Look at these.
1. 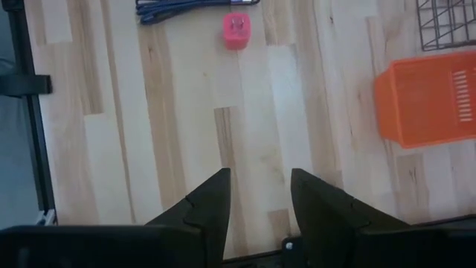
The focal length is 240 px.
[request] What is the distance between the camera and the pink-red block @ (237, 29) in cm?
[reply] 30.4
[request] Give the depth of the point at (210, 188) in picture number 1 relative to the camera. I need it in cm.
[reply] 8.2
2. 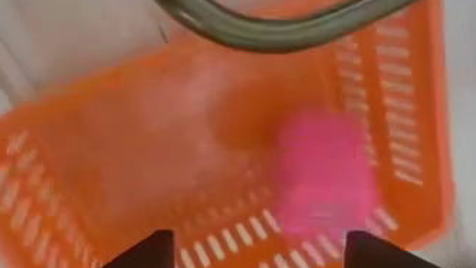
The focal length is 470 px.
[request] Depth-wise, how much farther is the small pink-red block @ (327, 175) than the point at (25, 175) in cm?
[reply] 4.2
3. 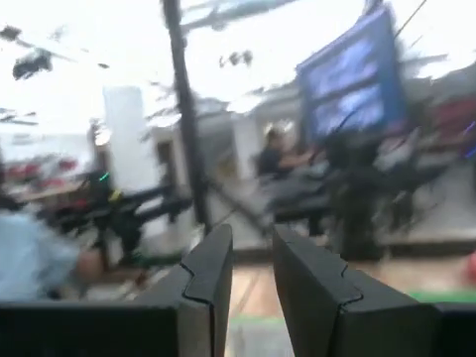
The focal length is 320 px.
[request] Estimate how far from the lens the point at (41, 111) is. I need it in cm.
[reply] 394.1
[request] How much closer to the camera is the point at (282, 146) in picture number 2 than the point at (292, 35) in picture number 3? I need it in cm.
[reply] 363.5
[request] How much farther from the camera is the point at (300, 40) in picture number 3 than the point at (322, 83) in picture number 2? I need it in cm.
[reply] 362.6
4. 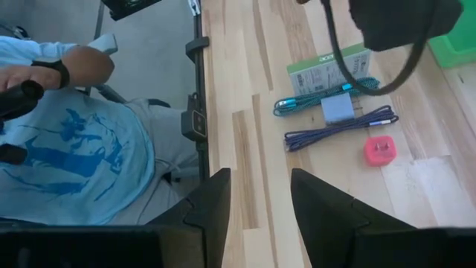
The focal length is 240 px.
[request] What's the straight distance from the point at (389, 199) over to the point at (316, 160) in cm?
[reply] 11.3
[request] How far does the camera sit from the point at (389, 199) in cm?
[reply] 33.4
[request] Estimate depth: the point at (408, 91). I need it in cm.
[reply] 36.9
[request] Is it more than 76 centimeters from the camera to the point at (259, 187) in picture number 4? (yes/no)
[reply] no
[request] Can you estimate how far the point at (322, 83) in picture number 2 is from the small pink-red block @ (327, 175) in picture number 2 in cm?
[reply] 4.0
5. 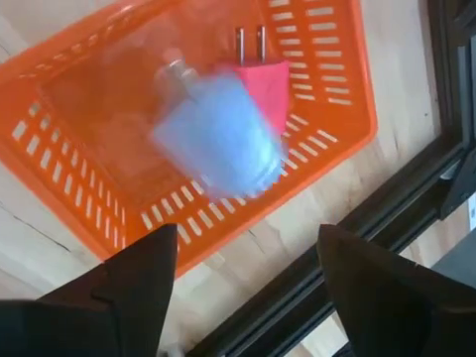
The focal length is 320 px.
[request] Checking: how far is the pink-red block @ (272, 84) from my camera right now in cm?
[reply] 16.6
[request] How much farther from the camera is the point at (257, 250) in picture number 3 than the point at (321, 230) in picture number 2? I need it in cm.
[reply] 65.1
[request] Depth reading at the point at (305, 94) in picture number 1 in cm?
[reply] 35.2
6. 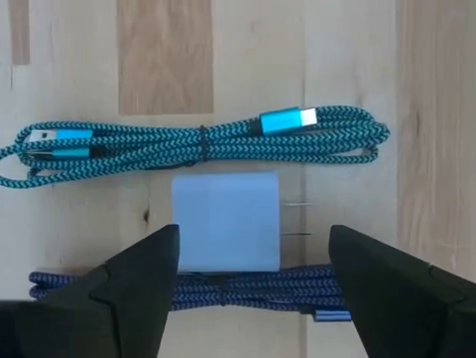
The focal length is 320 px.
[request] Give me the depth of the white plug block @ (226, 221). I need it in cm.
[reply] 12.9
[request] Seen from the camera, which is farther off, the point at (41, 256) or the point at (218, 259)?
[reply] point at (41, 256)
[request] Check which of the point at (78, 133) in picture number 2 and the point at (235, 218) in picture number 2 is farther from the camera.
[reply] point at (235, 218) in picture number 2
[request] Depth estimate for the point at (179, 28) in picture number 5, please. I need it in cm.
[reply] 16.0
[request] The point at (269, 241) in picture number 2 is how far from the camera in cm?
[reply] 19.9
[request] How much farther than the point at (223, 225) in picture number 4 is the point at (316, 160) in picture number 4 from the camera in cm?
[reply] 30.3
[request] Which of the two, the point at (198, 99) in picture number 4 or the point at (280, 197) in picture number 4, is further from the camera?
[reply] point at (198, 99) in picture number 4
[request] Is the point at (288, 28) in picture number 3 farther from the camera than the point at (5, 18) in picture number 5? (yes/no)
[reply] yes
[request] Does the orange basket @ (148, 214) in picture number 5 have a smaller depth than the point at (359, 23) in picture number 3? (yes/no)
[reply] yes
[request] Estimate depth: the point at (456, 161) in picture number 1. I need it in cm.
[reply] 37.3
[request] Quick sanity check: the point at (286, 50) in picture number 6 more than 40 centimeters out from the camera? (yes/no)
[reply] no
